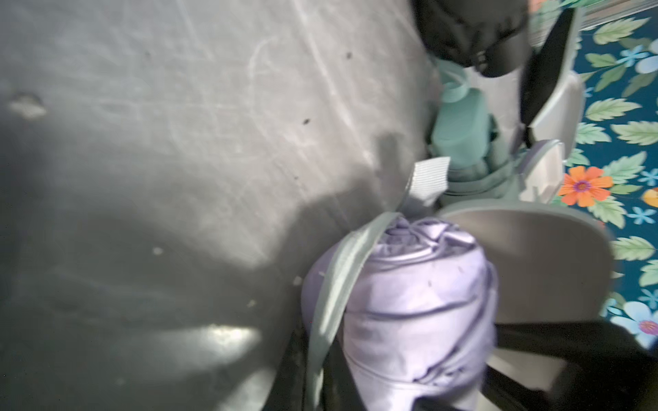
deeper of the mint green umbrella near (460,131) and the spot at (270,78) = mint green umbrella near (460,131)
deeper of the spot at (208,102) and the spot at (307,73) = spot at (307,73)
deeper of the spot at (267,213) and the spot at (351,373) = spot at (267,213)
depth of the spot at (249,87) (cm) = 8.0
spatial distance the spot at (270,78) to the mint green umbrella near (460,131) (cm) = 12.7
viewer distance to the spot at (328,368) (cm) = 6.9
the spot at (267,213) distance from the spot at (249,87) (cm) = 4.2
